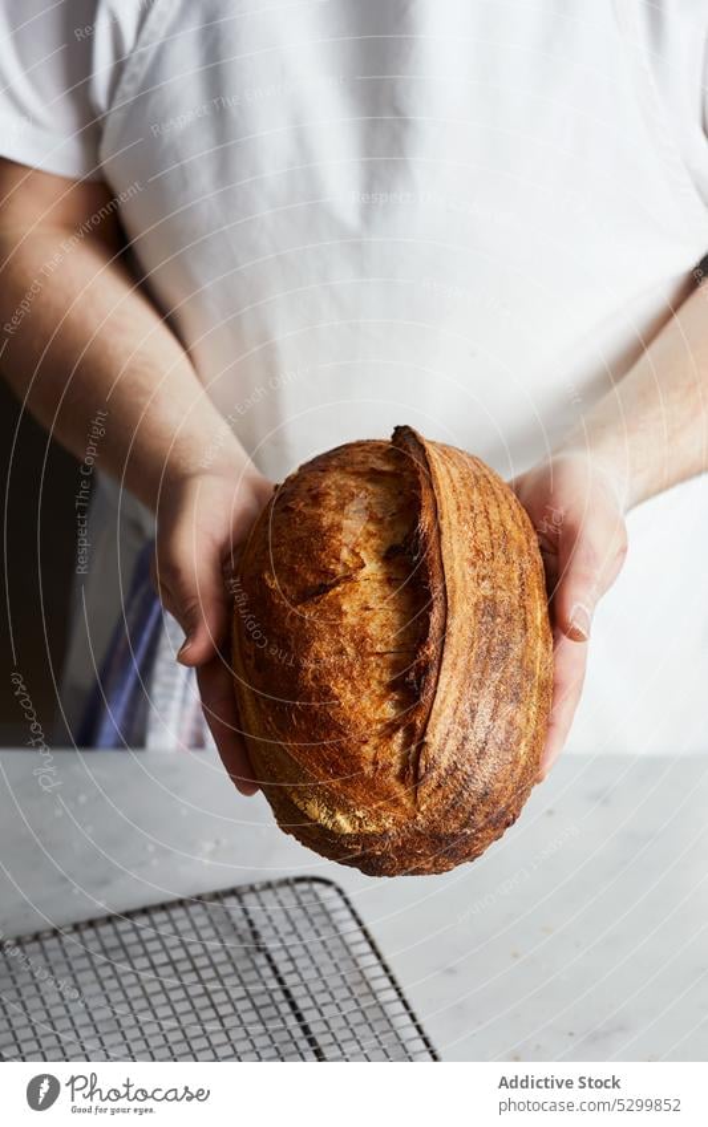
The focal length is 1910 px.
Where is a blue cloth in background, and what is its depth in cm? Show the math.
Pixel: (125, 668)
Endpoints: (104, 748), (152, 543)
Size in pixels = sqrt((152 - 104)^2 + (748 - 543)^2) = 211 px
Real size: about 16.3 cm
Depth = focal length * real size / size in pixels = 1910 * 16.3 / 211 = 147.5 cm
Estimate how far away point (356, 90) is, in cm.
115.4
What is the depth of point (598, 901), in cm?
119.8
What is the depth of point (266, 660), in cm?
93.9
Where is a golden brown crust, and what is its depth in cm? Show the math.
Pixel: (393, 655)
Endpoints: (393, 436), (401, 870)
Size in pixels = sqrt((401 - 393)^2 + (870 - 436)^2) = 434 px
Real size: about 21.3 cm
Depth = focal length * real size / size in pixels = 1910 * 21.3 / 434 = 93.7 cm
